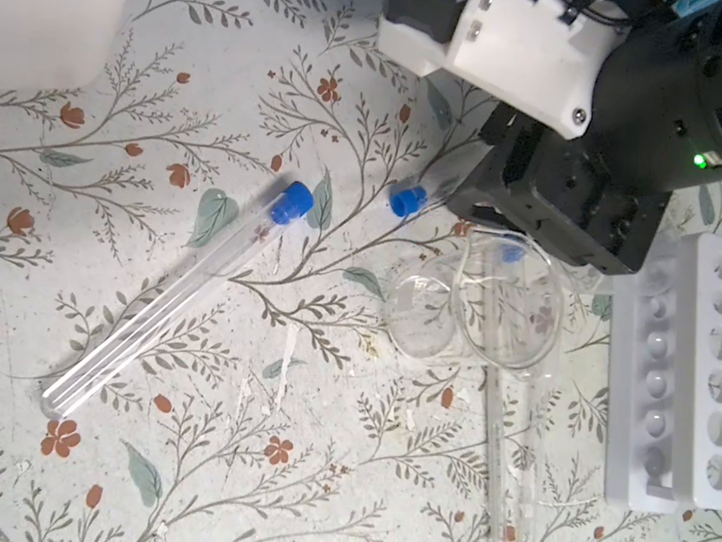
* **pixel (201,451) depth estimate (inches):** 10.6
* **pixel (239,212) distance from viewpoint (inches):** 11.6
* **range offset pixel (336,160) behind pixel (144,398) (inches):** 2.6
